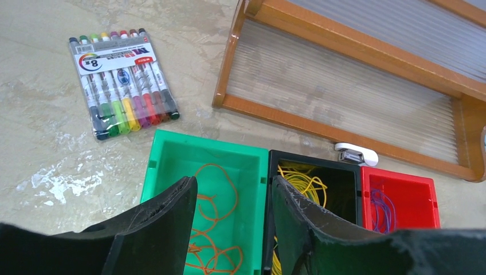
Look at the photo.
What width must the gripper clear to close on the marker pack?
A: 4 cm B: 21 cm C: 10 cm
C
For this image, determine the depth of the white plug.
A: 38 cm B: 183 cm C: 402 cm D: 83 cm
A
